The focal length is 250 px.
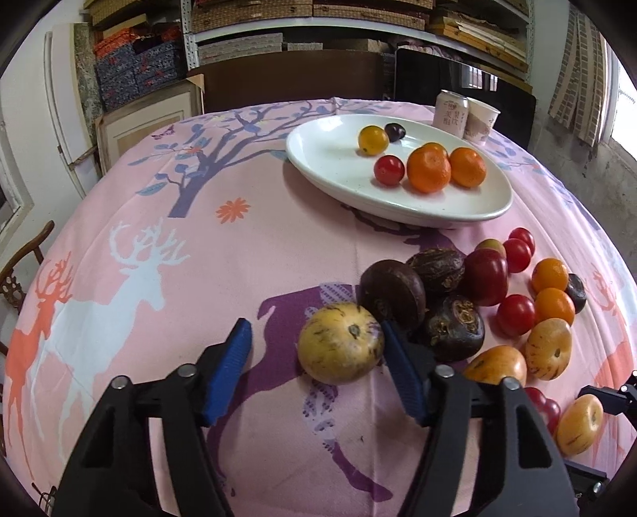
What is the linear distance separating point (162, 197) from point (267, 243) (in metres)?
0.16

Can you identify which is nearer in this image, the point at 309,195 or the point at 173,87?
the point at 309,195

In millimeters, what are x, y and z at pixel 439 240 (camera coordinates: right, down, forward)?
(104, -18, 185)

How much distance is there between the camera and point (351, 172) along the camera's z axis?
9.55 inches

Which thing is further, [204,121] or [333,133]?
[204,121]

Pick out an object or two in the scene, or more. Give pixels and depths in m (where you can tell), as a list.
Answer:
- yellow speckled melon (340,342): 0.096 m
- white oval plate (335,167): 0.249 m
- wooden chair (16,274)

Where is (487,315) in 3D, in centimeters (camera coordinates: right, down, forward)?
(12.1, 3.8, 13.7)

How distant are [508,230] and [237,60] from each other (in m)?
1.17

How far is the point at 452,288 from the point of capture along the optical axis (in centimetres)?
12.5

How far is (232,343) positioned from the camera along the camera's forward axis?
0.313 feet

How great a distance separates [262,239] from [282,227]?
20 mm

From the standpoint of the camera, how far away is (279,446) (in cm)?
9.4

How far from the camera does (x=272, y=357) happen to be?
12.7cm

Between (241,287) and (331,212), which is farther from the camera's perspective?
(331,212)

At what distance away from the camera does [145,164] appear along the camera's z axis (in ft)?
0.99

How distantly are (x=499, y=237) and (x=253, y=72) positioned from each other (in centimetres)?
112.4

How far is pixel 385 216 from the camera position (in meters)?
0.17

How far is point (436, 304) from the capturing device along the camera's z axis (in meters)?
0.13
